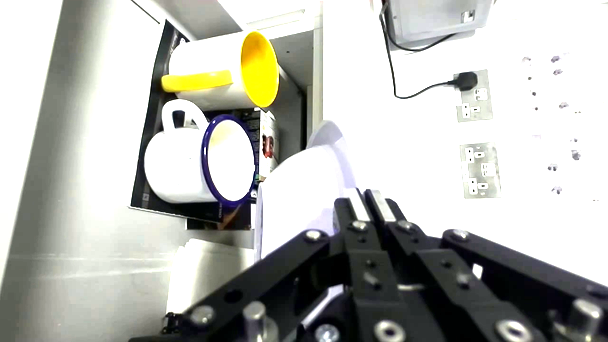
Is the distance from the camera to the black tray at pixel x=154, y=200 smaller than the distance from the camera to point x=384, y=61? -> yes
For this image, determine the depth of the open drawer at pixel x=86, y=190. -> 26.9 cm
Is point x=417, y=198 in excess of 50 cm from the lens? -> yes
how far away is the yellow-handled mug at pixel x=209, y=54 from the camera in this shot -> 33.8 cm
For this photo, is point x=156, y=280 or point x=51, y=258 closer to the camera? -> point x=51, y=258
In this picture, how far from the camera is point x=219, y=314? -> 8.2 cm
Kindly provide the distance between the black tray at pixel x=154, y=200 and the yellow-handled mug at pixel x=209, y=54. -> 16.0 cm
